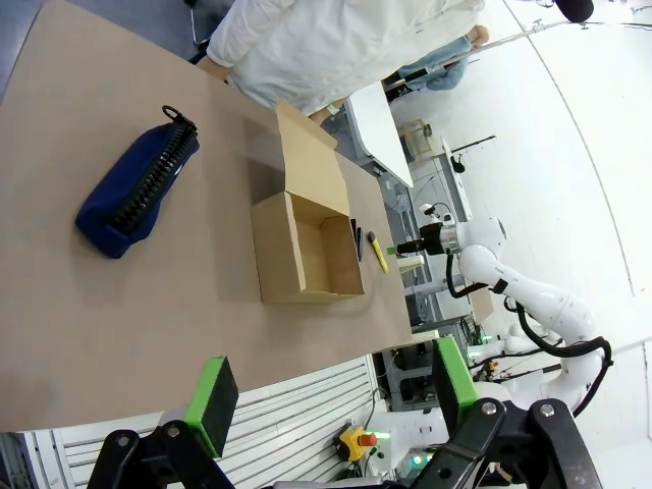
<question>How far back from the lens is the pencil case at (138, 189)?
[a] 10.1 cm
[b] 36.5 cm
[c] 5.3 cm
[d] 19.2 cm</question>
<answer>[b]</answer>
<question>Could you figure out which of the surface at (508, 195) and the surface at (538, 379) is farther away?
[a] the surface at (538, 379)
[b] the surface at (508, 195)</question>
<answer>[b]</answer>
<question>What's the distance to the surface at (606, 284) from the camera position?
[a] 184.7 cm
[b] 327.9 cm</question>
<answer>[b]</answer>
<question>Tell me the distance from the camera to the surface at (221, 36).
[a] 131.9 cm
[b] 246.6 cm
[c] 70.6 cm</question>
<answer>[c]</answer>
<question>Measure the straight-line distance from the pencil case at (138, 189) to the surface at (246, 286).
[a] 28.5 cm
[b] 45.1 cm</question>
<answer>[a]</answer>
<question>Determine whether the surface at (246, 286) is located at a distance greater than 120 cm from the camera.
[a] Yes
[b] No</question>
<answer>[b]</answer>
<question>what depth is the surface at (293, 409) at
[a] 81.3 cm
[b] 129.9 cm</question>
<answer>[a]</answer>
